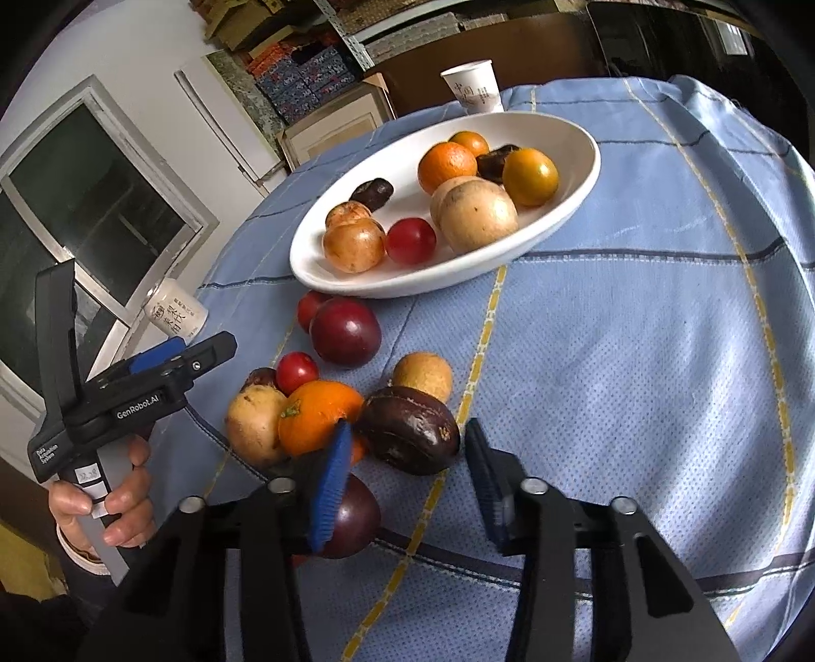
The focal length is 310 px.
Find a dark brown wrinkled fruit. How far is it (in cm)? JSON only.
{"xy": [406, 428], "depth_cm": 10.6}
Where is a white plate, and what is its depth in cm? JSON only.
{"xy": [567, 143], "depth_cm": 18.3}
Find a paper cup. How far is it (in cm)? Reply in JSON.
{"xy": [473, 83], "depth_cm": 29.1}
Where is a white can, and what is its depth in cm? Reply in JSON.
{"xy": [171, 306], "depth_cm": 30.7}
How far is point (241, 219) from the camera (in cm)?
126.6
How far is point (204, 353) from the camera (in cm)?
16.3
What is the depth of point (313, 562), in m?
0.12
